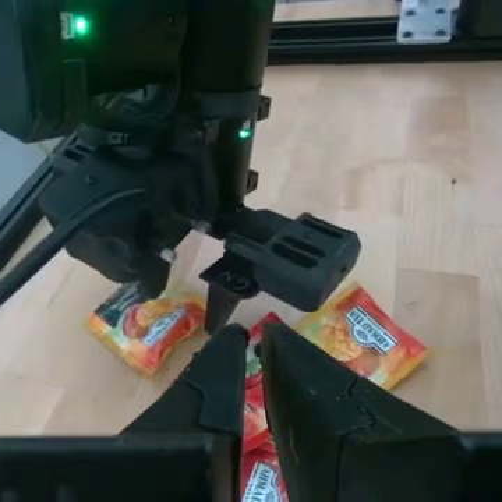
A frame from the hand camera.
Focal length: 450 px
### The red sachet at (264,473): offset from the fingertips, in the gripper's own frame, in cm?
1.9 centimetres to the right, then 11.9 centimetres down, then 7.3 centimetres forward

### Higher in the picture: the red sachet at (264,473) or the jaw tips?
the jaw tips

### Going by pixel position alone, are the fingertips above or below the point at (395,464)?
above

